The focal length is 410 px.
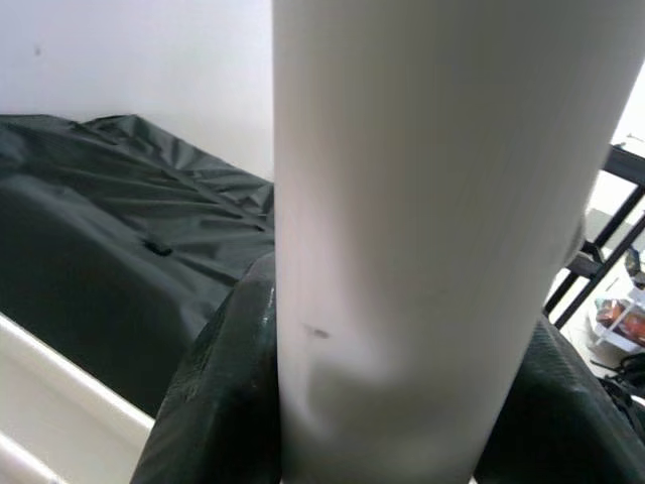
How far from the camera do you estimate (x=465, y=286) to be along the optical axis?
5.6 centimetres

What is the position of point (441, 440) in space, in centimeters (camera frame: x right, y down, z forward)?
(1.6, 2.7, 5.7)

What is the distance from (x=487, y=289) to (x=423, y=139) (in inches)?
0.91

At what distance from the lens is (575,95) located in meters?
0.044

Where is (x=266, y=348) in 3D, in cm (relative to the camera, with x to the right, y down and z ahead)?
(-0.9, 1.6, 6.1)

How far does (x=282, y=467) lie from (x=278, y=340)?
2.1 centimetres

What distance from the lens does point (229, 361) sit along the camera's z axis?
58 millimetres

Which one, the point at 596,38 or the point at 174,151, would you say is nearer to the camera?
the point at 596,38

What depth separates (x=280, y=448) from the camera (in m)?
0.062

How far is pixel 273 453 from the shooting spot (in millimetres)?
59

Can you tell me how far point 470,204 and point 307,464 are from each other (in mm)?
43

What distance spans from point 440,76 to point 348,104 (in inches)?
0.42

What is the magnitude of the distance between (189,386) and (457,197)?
0.044m

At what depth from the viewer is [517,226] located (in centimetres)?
5.2

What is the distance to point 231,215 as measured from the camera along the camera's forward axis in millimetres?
632

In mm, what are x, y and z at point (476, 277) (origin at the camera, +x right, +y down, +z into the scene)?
(20, 5, 55)

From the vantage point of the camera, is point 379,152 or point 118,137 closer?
point 379,152

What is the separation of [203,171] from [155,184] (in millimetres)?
102

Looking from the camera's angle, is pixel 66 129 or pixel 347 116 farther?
pixel 66 129

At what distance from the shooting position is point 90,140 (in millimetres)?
663

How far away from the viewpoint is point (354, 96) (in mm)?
47
